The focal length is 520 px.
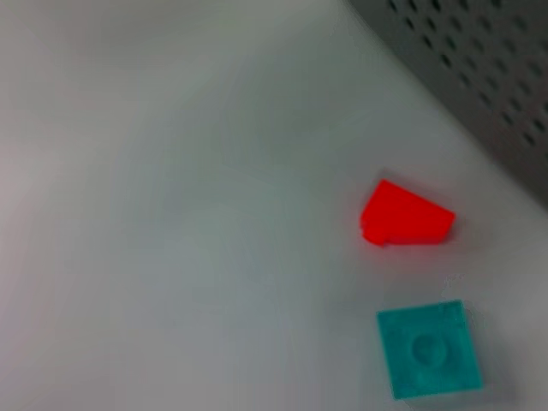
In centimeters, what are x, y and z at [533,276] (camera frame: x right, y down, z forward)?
(9.7, 2.6, 20.0)

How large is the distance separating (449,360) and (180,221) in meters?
0.121

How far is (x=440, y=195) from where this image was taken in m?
0.214

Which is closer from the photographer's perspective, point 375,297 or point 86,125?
point 375,297

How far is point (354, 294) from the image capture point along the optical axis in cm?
20.6

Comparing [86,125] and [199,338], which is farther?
[86,125]

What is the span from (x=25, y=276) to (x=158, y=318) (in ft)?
0.212

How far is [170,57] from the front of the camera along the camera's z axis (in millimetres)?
251

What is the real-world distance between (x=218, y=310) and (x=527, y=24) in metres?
0.147

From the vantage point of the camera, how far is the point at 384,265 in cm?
20.8

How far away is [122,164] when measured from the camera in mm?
238

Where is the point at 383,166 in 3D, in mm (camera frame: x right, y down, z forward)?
(44, -18, 221)

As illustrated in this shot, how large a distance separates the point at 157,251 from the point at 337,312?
0.265 ft

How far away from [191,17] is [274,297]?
0.144 m

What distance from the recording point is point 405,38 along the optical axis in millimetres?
204

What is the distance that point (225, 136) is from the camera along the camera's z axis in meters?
0.235

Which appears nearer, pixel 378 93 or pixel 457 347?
pixel 457 347

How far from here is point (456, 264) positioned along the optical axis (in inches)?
8.06

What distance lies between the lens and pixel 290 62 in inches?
9.50

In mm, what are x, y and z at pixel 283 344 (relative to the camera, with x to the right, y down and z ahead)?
(2, 54, 204)

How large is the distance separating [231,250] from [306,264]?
0.105ft

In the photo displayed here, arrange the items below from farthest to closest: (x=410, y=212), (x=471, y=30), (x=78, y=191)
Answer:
(x=78, y=191), (x=410, y=212), (x=471, y=30)

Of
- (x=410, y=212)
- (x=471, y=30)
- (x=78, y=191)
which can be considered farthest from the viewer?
(x=78, y=191)
